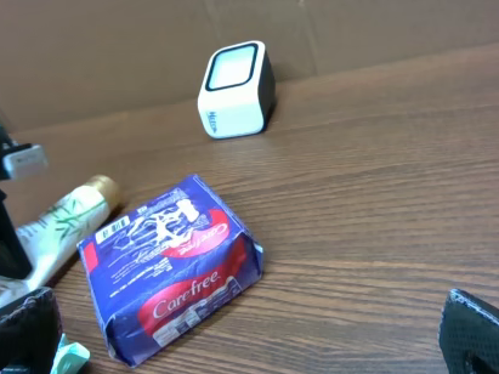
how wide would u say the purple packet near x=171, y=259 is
122 mm
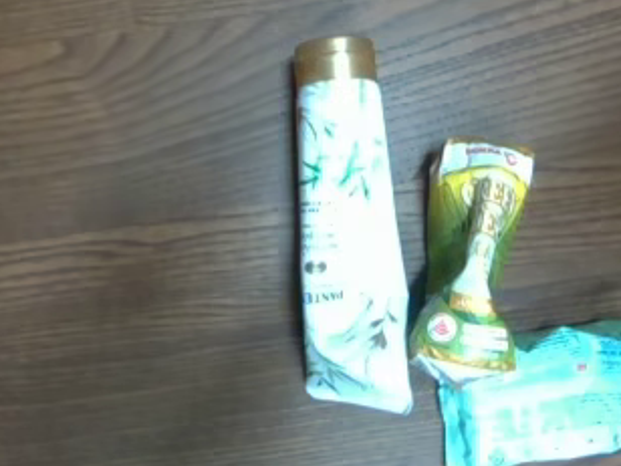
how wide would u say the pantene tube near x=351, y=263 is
54 mm
